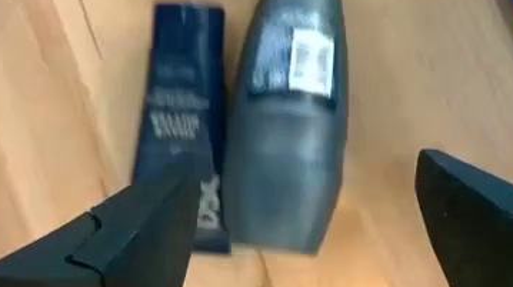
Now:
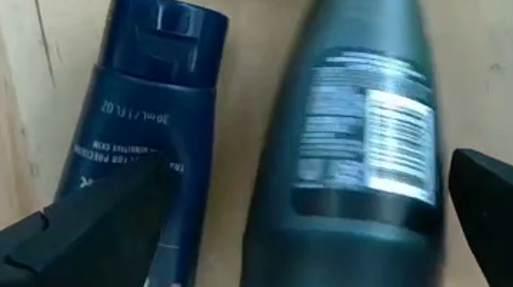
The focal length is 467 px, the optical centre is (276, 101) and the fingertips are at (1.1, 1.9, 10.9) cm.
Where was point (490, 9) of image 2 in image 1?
out of view
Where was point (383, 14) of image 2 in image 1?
out of view
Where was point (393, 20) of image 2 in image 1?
out of view
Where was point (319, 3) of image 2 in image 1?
out of view
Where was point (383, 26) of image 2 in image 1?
out of view
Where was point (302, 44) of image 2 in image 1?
[258, 13]
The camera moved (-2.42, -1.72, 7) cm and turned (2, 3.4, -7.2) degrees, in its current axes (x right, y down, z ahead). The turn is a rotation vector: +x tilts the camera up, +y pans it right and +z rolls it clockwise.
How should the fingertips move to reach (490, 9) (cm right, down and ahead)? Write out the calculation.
Match in image 1: out of view, so can't triangulate
Estimated depth ≈ 13.2 cm
Right of the camera = (x - centre x) * depth / focal length = (490 - 276) * 13.2 / 467 = 6.0 cm
Down from the camera = (y - centre y) * depth / focal length = (9 - 101) * 13.2 / 467 = -2.6 cm
Offset = (right, down, depth) - fingertips = (6.0, -2.6, 13.2) - (1.1, 1.9, 10.9) = (4.9, -4.5, 2.3) cm
Between the fingers? no
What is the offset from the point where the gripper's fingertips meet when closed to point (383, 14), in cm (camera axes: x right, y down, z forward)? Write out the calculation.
Match in image 1: out of view, so can't triangulate
Estimated depth ≈ 11.1 cm
Right of the camera = (x - centre x) * depth / focal length = (383 - 276) * 11.1 / 467 = 2.5 cm
Down from the camera = (y - centre y) * depth / focal length = (14 - 101) * 11.1 / 467 = -2.1 cm
Offset = (right, down, depth) - fingertips = (2.5, -2.1, 11.1) - (1.1, 1.9, 10.9) = (1.4, -4.0, 0.2) cm
Between the fingers? no
